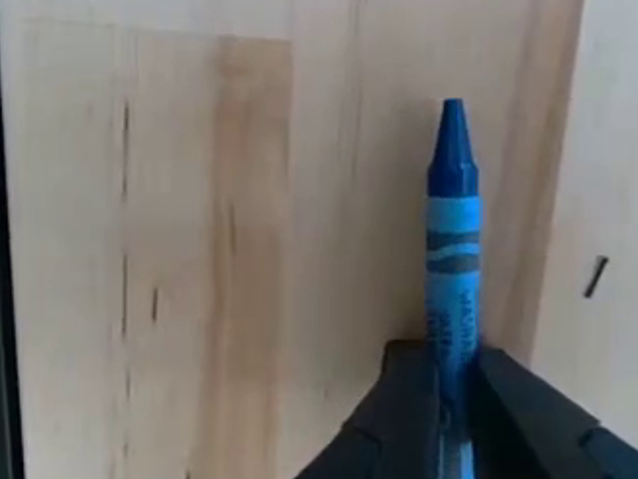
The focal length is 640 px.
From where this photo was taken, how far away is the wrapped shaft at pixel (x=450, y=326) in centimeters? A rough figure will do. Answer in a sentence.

Measured from the camera, the wrapped shaft at pixel (x=450, y=326) is 9 centimetres away.

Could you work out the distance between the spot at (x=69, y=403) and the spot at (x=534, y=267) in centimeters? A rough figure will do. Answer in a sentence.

The vector from the spot at (x=69, y=403) to the spot at (x=534, y=267) has a length of 8 centimetres.

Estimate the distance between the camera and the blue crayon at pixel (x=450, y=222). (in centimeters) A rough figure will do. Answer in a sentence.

The distance between the lens and the blue crayon at pixel (x=450, y=222) is 8 centimetres.

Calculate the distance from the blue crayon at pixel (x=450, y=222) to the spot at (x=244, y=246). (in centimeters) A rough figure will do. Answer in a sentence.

A string stretched from the blue crayon at pixel (x=450, y=222) to the spot at (x=244, y=246) would measure 3 centimetres.

